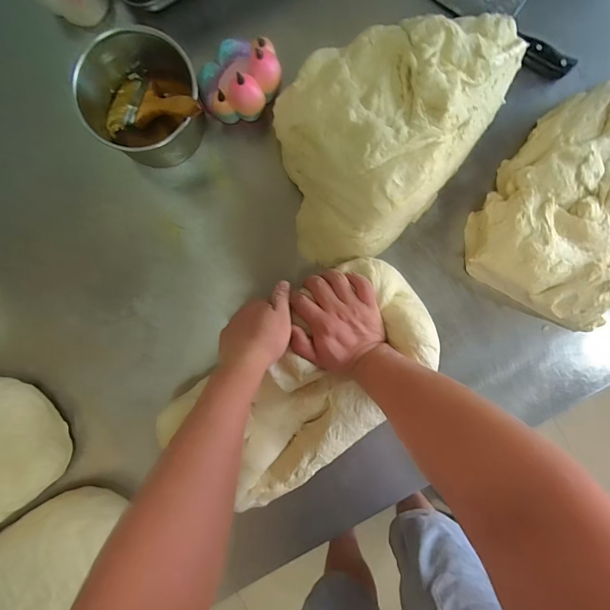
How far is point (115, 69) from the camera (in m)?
0.428
